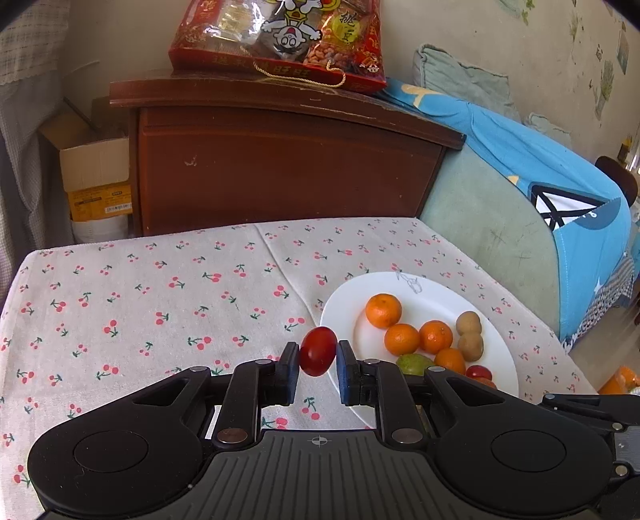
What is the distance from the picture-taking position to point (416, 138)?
0.386 metres

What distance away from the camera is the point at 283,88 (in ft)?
0.873

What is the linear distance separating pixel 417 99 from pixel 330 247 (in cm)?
37.1

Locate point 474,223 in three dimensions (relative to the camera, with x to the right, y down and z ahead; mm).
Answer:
(237, -82, 416)

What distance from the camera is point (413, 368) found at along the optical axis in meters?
0.211

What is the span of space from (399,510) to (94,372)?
0.218 metres

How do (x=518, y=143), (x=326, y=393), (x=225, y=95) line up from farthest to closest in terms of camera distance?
(x=518, y=143) → (x=225, y=95) → (x=326, y=393)

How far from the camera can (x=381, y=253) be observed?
37.2 cm

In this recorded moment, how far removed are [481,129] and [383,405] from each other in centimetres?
46.0

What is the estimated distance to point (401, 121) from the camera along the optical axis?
346 mm

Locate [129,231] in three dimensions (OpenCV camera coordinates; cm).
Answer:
(-33.1, -7.8, 43.5)

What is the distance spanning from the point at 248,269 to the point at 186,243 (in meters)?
0.077

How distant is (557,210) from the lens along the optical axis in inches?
11.32

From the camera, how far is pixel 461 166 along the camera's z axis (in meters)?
0.422

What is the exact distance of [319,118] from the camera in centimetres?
31.6

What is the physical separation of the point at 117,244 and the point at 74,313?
10.0cm

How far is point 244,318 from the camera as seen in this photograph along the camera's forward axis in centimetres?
24.3

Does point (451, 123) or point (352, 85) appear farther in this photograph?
point (352, 85)

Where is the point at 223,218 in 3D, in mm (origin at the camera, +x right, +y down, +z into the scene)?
(-121, -73, 353)

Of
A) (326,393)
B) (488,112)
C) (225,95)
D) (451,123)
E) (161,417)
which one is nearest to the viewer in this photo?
(161,417)

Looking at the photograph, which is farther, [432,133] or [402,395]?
[432,133]

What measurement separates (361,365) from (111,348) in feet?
0.624

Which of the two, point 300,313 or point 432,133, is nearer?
point 300,313
